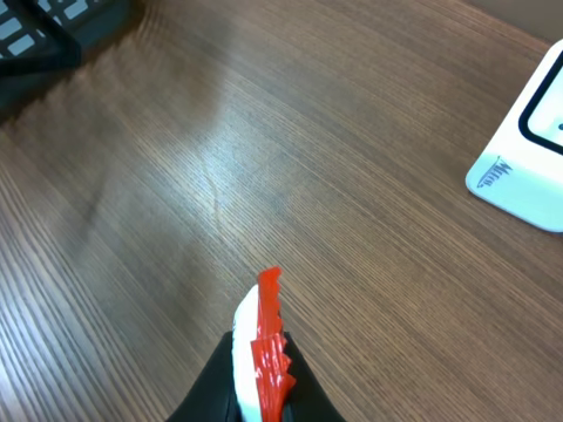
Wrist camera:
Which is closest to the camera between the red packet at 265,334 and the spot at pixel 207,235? The red packet at 265,334 is nearer the lens.
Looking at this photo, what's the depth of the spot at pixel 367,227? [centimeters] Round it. I'd estimate 34 cm.
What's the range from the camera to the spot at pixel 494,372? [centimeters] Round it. About 29 cm from the camera.
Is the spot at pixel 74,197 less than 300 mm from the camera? No
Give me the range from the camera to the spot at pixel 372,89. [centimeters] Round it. Roughly 40 cm from the viewpoint.
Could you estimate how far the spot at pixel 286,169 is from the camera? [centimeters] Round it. Close to 37 cm.
